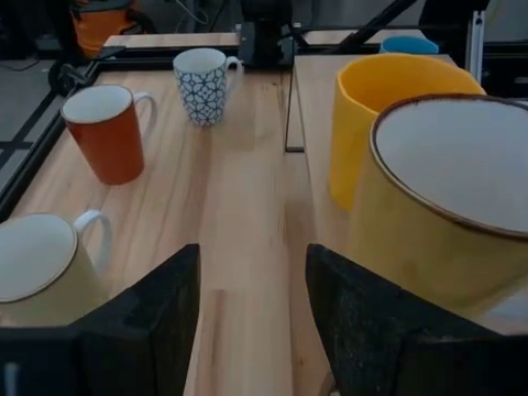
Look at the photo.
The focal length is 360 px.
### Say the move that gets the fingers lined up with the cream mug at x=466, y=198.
8.7 centimeters right, 0.8 centimeters up.

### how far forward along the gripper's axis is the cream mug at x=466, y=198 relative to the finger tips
3.9 centimeters.

